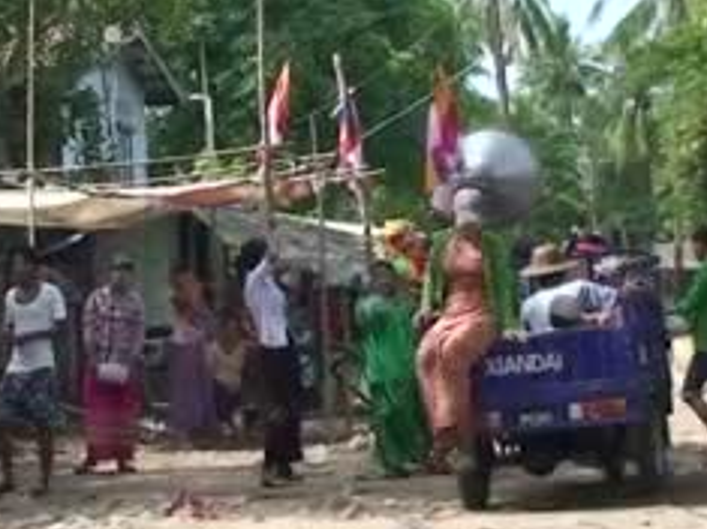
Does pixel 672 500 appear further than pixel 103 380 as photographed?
No

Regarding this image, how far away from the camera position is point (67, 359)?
21930 millimetres

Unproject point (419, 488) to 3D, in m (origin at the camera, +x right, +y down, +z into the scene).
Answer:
(0.41, 1.39, 13.50)

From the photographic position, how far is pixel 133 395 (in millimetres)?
16081

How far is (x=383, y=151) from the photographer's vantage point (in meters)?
43.0

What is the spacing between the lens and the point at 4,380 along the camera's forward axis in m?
14.3

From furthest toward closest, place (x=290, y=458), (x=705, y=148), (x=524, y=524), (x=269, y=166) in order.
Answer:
(x=705, y=148)
(x=269, y=166)
(x=290, y=458)
(x=524, y=524)

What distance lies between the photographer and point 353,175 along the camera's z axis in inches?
794

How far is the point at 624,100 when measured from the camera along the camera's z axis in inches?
2474

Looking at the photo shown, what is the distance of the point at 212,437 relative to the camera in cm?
1955

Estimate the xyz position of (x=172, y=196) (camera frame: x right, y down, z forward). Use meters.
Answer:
(-1.70, -0.64, 20.47)

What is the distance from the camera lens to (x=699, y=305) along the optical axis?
1467 cm

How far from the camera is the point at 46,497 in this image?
13.8m

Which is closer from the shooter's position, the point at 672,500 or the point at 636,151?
the point at 672,500

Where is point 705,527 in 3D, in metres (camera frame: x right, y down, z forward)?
(1.76, 1.32, 10.89)

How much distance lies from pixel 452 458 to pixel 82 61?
14.4m

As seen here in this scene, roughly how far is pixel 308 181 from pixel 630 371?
977 centimetres

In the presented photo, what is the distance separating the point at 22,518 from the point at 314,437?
7.27m

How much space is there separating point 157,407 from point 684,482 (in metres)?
9.00

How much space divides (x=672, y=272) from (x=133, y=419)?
31.5 metres

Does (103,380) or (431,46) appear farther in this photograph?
(431,46)

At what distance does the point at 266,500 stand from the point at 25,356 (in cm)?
219

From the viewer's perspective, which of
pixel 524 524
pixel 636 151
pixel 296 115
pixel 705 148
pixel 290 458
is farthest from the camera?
pixel 636 151
